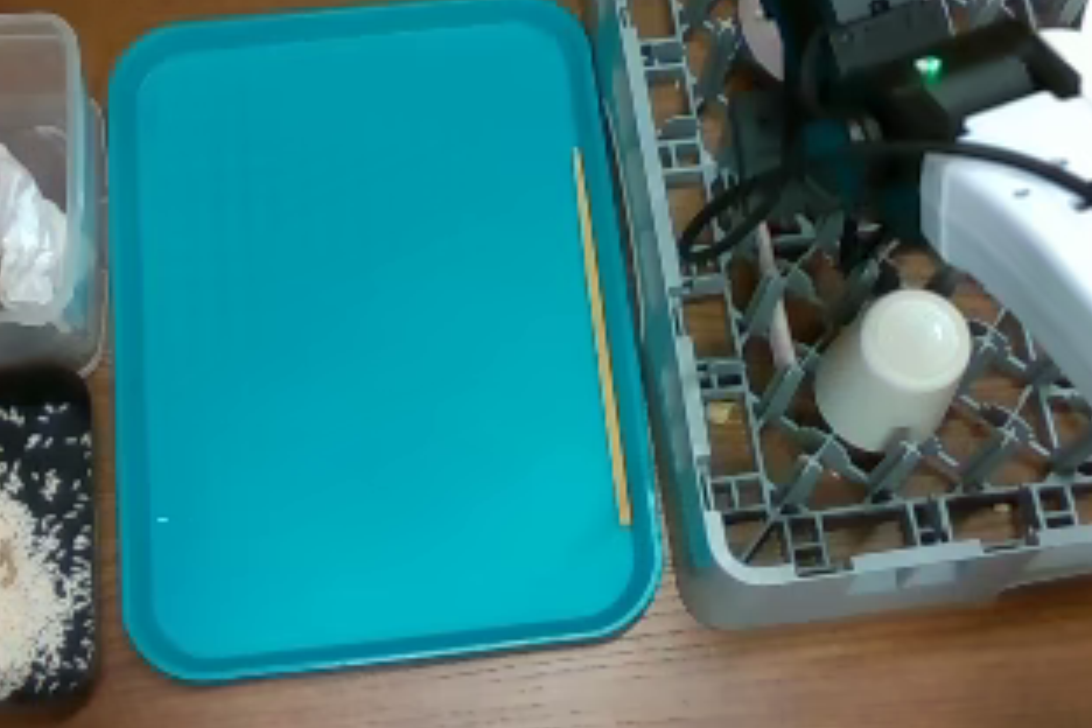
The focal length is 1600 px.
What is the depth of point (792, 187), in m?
0.785
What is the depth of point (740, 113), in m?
0.784
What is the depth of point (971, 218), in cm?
57.7
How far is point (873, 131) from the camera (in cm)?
60.9
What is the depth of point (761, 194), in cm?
78.6
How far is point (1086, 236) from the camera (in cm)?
53.5
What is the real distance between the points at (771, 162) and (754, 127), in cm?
1.9
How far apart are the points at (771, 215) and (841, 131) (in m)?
0.171
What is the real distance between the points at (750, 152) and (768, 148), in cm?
0.9
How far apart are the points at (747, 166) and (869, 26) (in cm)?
13.8
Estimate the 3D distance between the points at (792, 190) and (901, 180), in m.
0.173
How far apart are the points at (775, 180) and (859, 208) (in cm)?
4.4
